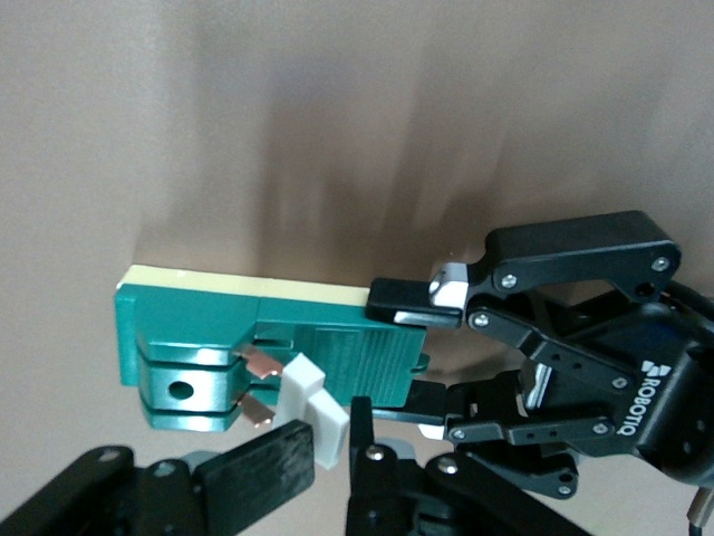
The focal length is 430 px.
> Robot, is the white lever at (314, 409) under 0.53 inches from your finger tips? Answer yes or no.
No.
